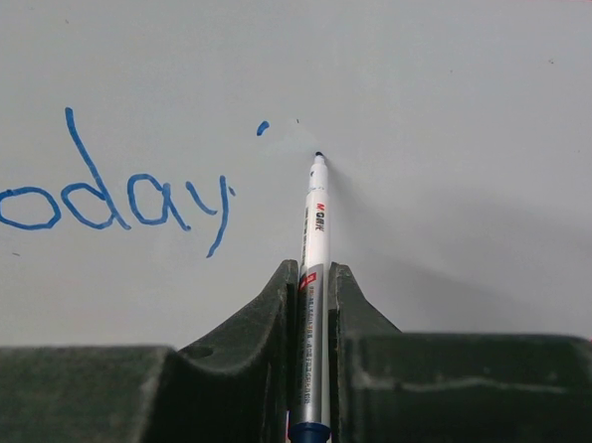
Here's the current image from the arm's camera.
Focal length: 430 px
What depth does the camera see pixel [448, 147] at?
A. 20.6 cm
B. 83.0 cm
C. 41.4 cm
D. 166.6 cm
A. 20.6 cm
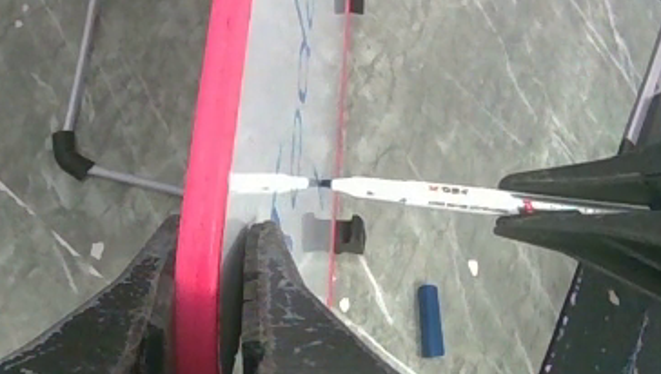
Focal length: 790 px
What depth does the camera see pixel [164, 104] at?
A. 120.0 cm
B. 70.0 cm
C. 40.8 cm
C. 40.8 cm
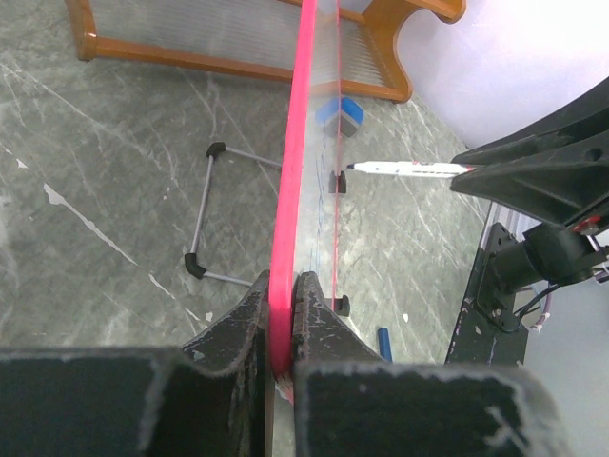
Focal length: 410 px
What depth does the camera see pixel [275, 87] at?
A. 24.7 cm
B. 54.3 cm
B. 54.3 cm
